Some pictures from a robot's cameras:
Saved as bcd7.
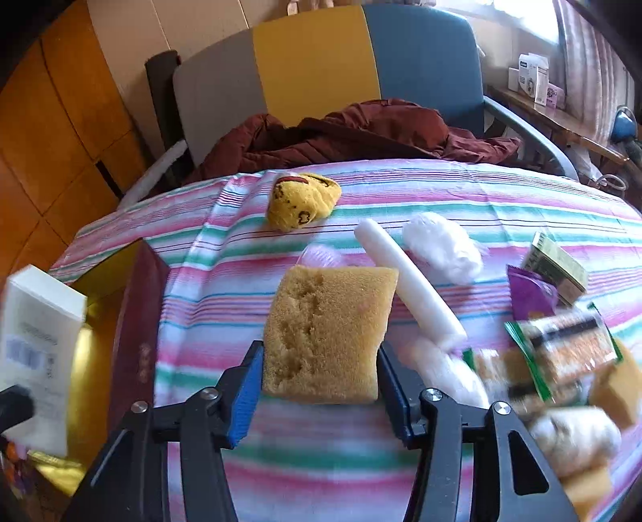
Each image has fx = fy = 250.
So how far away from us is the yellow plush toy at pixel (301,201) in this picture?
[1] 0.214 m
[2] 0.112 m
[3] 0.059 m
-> 1
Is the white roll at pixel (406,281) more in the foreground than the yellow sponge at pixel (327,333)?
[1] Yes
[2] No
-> 2
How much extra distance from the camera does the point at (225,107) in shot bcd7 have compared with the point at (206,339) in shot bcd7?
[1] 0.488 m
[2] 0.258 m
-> 1
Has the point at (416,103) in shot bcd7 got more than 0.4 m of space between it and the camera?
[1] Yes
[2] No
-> 1
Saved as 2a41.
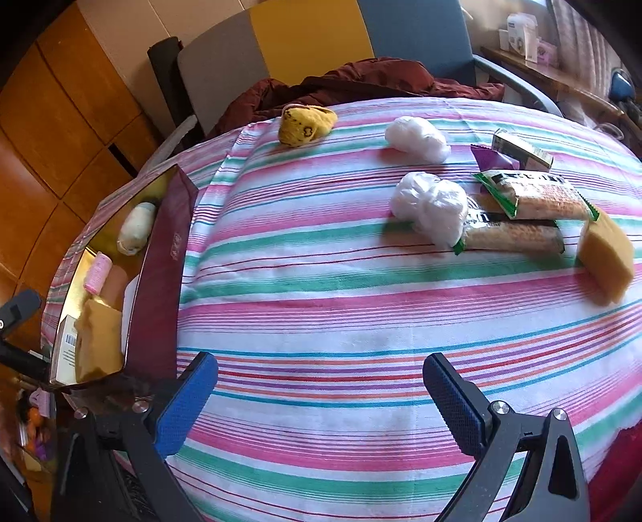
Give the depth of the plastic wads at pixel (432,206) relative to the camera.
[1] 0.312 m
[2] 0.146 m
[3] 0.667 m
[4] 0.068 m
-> 2
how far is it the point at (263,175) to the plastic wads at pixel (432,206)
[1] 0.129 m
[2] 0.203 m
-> 2
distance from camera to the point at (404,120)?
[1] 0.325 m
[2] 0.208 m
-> 2
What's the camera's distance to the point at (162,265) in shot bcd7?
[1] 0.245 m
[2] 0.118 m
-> 1
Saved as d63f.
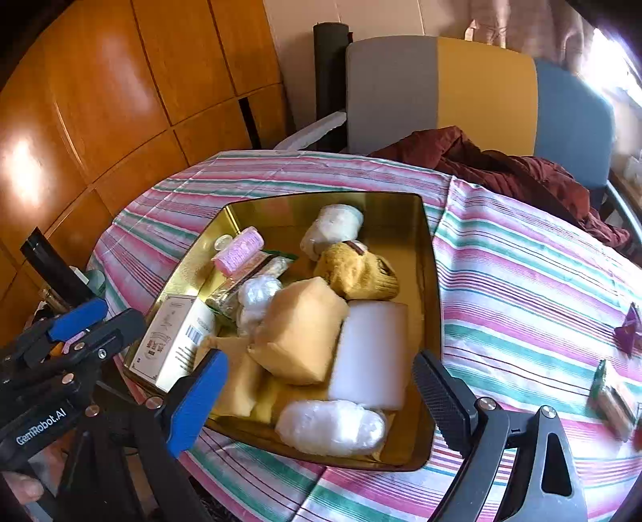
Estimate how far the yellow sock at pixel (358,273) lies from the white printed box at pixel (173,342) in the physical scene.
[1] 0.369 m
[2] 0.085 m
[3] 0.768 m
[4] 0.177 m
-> 4
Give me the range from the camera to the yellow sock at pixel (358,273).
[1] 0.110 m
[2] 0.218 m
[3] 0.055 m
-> 2
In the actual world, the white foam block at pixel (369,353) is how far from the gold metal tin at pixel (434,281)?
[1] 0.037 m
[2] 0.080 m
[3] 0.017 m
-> 2
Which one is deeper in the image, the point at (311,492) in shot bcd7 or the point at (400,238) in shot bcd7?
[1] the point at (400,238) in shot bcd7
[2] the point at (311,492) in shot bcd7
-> 1
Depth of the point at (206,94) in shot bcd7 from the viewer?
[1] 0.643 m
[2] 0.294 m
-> 1
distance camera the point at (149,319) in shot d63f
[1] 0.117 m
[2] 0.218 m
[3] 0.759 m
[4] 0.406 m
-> 2
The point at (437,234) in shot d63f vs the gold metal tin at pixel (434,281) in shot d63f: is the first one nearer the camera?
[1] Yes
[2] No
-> 2
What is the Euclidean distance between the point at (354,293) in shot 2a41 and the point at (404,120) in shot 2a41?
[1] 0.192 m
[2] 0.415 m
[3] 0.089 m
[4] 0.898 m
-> 1
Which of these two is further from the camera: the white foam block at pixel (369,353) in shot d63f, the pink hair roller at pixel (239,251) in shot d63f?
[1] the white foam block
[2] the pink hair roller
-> 2
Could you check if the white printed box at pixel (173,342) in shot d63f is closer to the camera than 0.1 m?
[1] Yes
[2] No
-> 2
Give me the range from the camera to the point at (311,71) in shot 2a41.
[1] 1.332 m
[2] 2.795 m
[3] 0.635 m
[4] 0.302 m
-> 3
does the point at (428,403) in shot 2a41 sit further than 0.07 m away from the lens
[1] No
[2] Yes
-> 2
